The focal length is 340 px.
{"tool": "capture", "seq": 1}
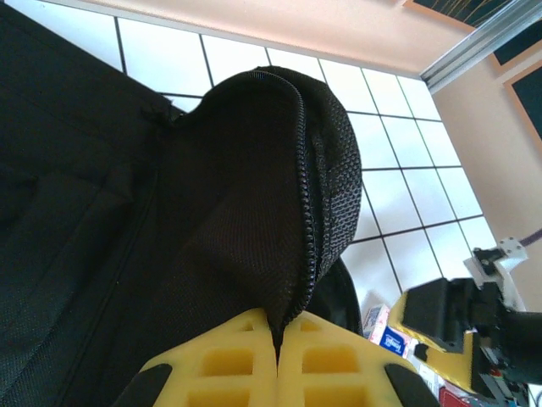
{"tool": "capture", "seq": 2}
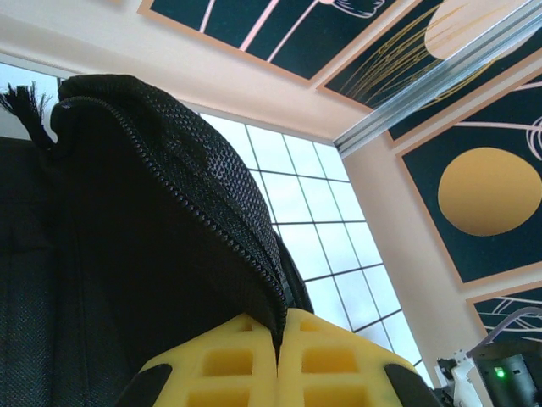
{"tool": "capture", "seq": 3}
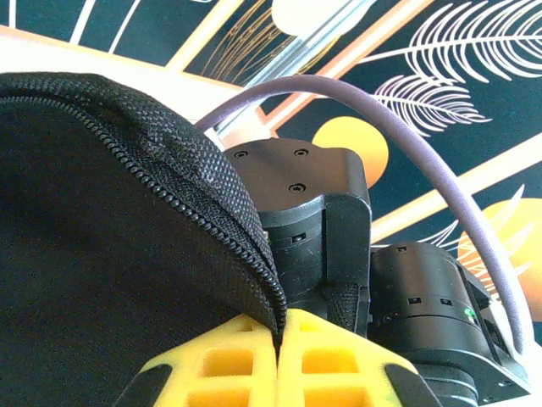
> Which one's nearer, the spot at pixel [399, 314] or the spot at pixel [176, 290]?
The spot at pixel [176, 290]
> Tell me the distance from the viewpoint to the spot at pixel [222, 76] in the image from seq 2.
About 529 mm
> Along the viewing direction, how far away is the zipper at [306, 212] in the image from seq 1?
About 84 mm
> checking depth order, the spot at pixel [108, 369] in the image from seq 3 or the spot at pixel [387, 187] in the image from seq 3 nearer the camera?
The spot at pixel [108, 369] in the image from seq 3
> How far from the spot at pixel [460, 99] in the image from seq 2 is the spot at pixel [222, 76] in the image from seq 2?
About 506 mm
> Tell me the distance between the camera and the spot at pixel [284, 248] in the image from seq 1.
About 84 mm
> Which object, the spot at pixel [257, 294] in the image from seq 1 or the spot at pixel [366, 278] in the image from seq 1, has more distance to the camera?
The spot at pixel [366, 278] in the image from seq 1
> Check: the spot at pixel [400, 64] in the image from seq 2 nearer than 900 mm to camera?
Yes
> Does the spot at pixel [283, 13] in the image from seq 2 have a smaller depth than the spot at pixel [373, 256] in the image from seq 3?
No
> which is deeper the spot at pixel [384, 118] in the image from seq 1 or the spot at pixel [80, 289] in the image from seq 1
The spot at pixel [384, 118] in the image from seq 1
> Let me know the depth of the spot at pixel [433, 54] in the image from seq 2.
About 660 mm
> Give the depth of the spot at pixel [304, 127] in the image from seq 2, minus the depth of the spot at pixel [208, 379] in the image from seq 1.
689 mm
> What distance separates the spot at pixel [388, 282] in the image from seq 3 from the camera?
About 178 mm
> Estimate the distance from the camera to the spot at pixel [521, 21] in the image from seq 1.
About 601 mm
